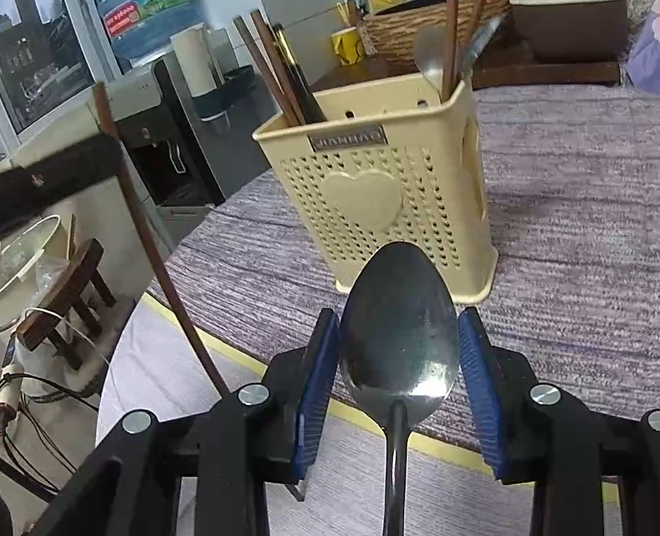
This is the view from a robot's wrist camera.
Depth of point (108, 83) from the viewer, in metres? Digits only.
1.032
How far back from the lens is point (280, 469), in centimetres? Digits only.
7.2
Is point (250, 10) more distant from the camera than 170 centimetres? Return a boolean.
False
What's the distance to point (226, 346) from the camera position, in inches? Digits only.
13.9
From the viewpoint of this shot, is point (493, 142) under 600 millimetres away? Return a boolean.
True
